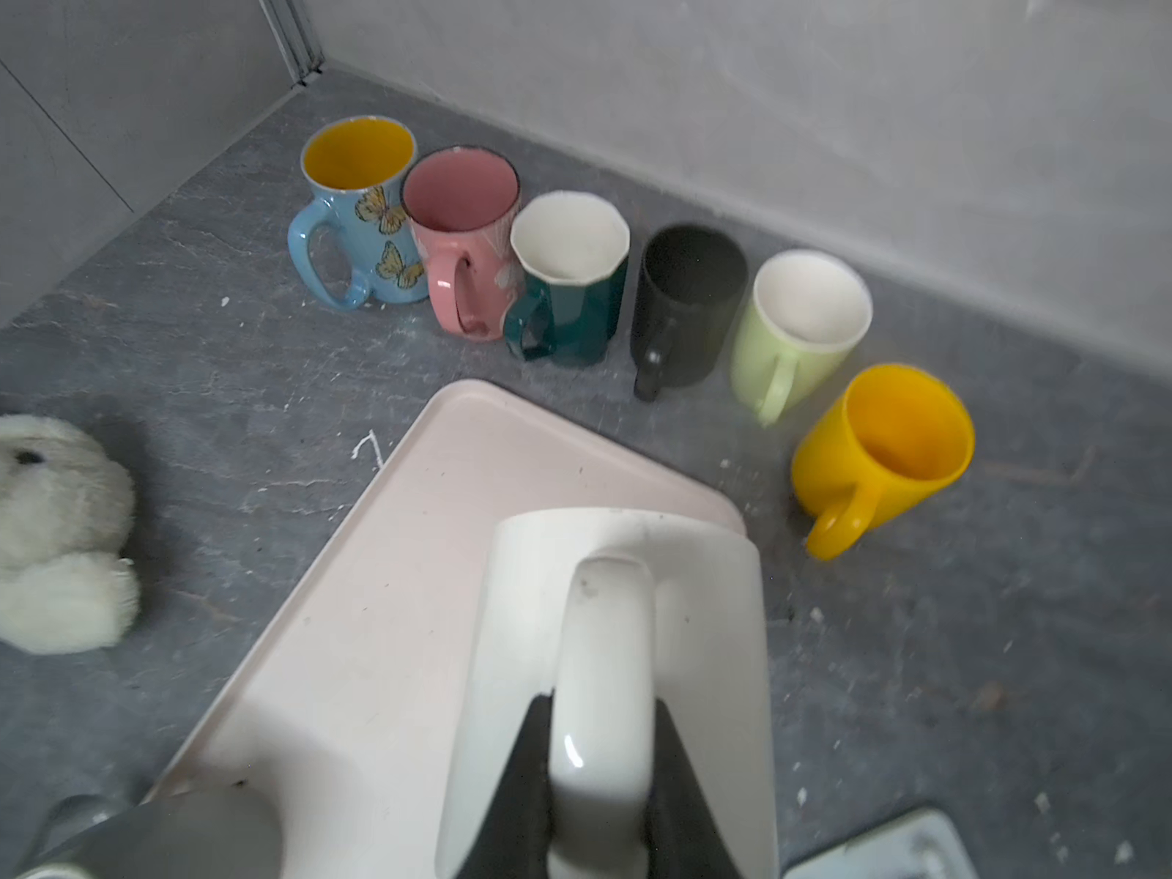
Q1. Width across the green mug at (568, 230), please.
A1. 6.8 cm

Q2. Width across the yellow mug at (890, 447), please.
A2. 7.9 cm

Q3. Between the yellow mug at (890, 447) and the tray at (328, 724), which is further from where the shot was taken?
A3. the yellow mug

